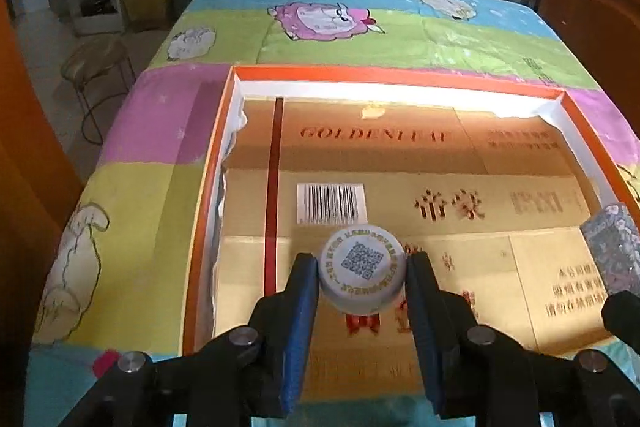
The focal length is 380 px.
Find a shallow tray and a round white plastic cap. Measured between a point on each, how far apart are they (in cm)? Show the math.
Shallow tray: pixel (208, 204), depth ≈ 19.8 cm
Round white plastic cap: pixel (361, 270), depth ≈ 11.6 cm
Gap in the image plane ≈ 8.7 cm
Depth gap = 19.8 - 11.6 = 8.2 cm
Total distance = sqrt(gap in the image plane^2 + depth gap^2) = sqrt(8.7^2 + 8.2^2) = 12.0 cm
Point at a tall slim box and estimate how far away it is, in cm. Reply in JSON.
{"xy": [621, 253], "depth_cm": 12.6}
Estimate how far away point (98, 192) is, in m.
0.208
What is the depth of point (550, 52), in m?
0.461
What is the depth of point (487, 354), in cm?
7.0
